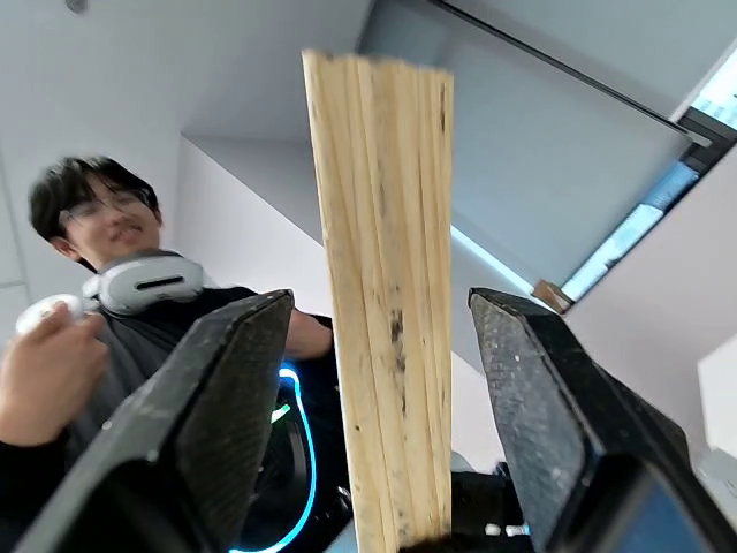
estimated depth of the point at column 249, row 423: 7 cm
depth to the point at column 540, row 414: 6 cm
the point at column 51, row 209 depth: 65 cm
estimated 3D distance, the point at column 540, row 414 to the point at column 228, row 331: 6 cm
